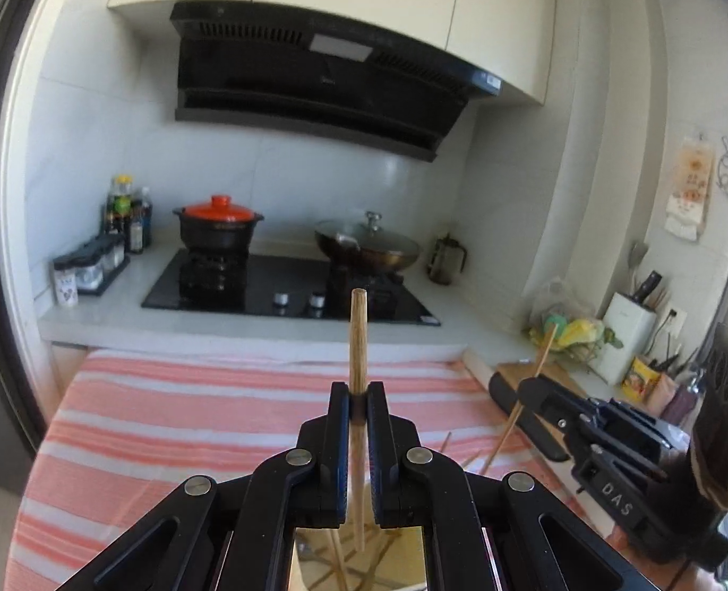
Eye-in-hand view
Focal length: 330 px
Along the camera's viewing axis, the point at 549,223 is 32.7 inches out.
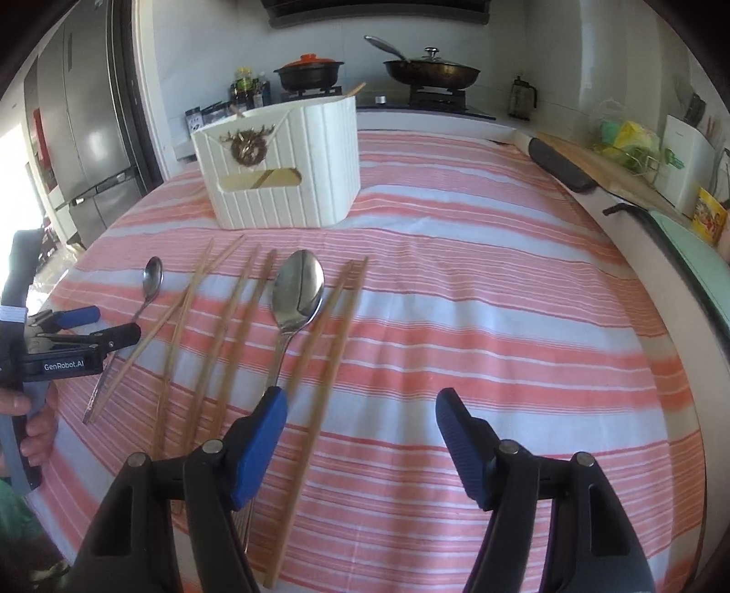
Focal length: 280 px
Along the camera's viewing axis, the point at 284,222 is 10.6 inches out.
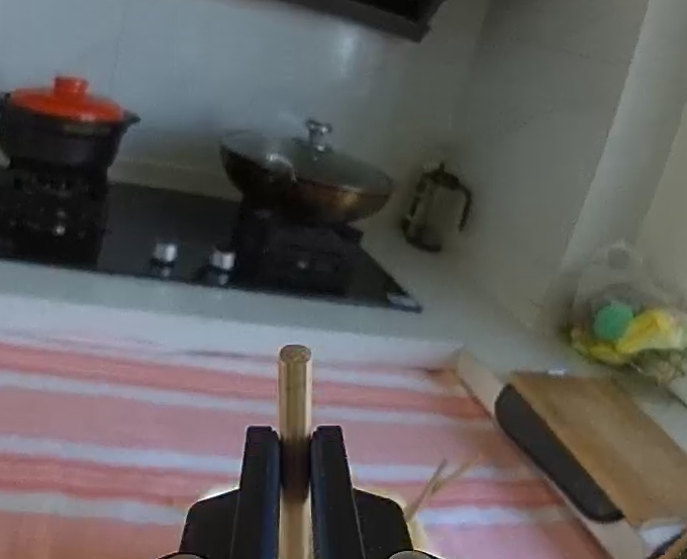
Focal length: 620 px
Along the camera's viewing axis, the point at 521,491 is 28.5 inches out.
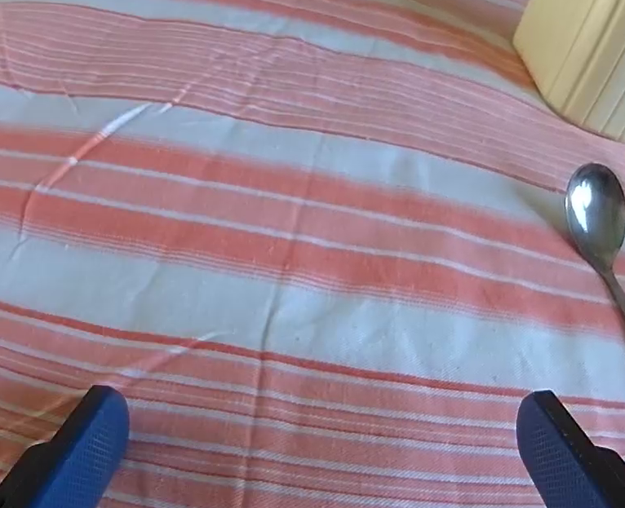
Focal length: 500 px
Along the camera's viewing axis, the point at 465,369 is 5.5 inches out.
